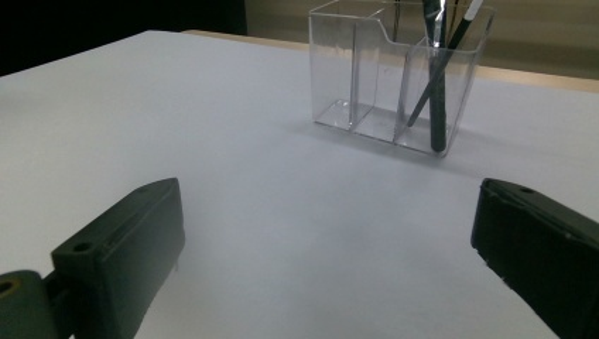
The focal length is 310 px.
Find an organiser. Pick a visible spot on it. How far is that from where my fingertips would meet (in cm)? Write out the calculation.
Where the fingertips would meet: pixel (323, 186), depth ≈ 11.2 cm
Organiser: pixel (377, 61), depth ≈ 23.1 cm
Forward = object depth − fingertip depth = 23.1 − 11.2 = 11.9 cm
Right of the fingertips ≈ 5.1 cm
Down from the fingertips ≈ -8.8 cm
Distance = √(forward² + right² + down²) = √(11.9² + 5.1² + (-8.8)²) = 15.7 cm
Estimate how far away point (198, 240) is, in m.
0.197
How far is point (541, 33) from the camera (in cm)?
113.6
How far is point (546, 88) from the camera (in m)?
0.336
